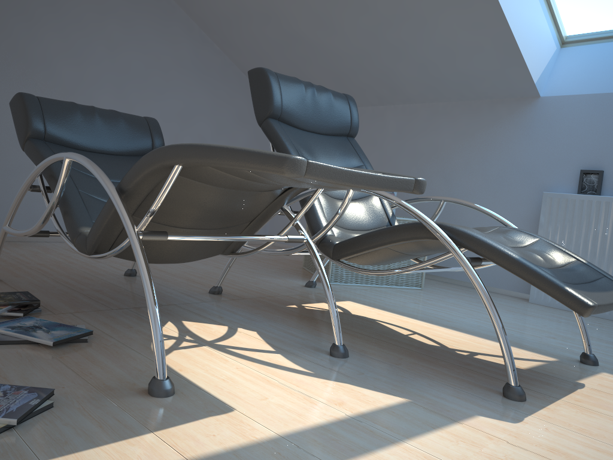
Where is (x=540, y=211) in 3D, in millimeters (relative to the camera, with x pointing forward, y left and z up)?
(3775, -1667, 130)

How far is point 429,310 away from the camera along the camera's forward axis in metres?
3.14

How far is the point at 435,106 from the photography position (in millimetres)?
4546

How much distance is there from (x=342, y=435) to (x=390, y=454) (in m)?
0.14

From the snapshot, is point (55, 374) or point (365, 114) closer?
point (55, 374)

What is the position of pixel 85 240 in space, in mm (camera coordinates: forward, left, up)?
(1992, 828, -39)

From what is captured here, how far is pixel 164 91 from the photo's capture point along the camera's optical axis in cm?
494

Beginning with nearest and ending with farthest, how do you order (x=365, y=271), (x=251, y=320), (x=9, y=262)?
(x=365, y=271), (x=251, y=320), (x=9, y=262)

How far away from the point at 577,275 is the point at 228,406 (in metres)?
1.42

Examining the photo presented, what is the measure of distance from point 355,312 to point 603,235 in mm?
1841

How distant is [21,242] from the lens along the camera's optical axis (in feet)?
13.7

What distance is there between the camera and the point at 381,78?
4575 mm

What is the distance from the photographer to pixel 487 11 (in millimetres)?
3434

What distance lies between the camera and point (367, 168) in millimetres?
3080

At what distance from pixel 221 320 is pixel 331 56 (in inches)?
117

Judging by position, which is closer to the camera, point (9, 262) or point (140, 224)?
point (140, 224)

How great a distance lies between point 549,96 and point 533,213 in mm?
858

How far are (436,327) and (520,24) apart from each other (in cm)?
220

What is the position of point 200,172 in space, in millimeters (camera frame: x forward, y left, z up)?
(1680, 334, 183)

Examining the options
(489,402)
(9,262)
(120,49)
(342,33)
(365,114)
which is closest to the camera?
(489,402)

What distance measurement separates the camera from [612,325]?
3.27 m

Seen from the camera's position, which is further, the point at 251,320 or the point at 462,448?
the point at 251,320

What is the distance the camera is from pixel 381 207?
296 cm
